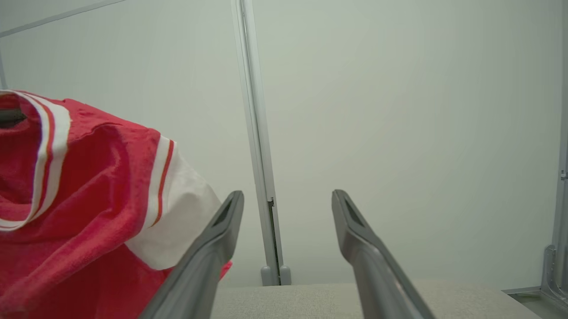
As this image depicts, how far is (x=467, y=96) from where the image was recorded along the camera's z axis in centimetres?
65.3

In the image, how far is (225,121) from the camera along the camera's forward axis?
743mm

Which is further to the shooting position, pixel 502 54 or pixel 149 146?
pixel 502 54

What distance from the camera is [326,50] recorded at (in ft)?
2.221

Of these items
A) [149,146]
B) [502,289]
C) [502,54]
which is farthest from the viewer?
[502,289]

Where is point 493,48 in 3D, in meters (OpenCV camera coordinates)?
(0.634, -0.389, 0.626)

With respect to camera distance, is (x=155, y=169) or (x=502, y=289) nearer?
(x=155, y=169)

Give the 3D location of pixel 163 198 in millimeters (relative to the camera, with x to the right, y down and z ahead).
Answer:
(-87, 15, 158)

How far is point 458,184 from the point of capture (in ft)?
2.265

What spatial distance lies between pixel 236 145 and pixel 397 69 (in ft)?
1.855

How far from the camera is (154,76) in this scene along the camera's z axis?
2.441 feet

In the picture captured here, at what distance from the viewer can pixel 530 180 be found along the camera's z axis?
66.4cm

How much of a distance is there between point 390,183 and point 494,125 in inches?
14.20

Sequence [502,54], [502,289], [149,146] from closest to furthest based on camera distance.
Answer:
1. [149,146]
2. [502,54]
3. [502,289]

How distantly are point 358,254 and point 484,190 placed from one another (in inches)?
34.16

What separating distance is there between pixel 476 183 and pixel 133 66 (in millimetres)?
1209

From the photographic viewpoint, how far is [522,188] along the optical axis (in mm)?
669

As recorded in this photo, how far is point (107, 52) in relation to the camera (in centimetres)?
74.7

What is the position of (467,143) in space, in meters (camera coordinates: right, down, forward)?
(0.579, -0.107, 0.671)

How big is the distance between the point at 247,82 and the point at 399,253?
0.767 metres

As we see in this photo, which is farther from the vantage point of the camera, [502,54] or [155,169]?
[502,54]

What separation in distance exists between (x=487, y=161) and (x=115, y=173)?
0.924 meters

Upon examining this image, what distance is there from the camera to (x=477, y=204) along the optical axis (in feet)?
2.272
